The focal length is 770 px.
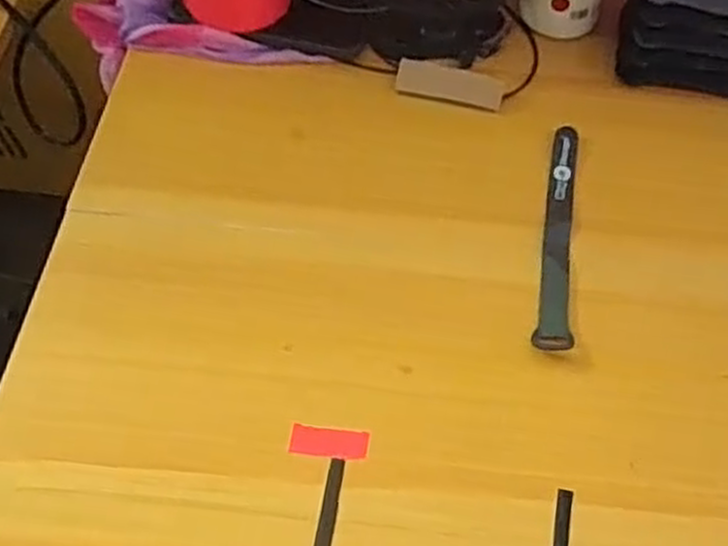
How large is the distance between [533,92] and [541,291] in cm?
18.9

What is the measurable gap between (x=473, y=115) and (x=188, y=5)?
0.251 meters

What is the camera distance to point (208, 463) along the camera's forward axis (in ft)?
1.568

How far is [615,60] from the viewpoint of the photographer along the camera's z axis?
25.58 inches

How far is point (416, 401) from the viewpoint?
19.27 inches

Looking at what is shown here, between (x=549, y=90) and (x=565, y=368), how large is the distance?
250 millimetres

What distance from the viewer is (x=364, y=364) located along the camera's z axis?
0.506m

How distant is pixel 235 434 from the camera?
487mm

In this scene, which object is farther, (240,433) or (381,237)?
(381,237)

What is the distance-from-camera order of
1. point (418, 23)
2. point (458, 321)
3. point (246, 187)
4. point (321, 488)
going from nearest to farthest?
point (321, 488)
point (458, 321)
point (246, 187)
point (418, 23)

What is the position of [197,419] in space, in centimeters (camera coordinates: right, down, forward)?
(-10.5, 9.4, 49.0)

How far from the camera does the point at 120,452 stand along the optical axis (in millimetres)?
476

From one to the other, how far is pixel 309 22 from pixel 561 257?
29.2 centimetres

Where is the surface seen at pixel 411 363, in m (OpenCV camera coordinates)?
(0.032, 0.060, 0.502)

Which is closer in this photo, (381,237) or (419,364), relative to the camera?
(419,364)

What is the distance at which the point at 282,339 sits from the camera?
522 millimetres

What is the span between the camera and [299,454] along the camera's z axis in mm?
477

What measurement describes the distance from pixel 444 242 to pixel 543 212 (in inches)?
3.06

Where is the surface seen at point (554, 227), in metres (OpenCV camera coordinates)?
(0.139, -0.032, 0.556)

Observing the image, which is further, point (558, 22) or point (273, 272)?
point (558, 22)

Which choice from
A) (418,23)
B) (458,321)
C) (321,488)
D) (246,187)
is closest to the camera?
(321,488)

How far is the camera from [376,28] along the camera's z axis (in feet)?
2.146

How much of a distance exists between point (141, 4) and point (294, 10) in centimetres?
13.0
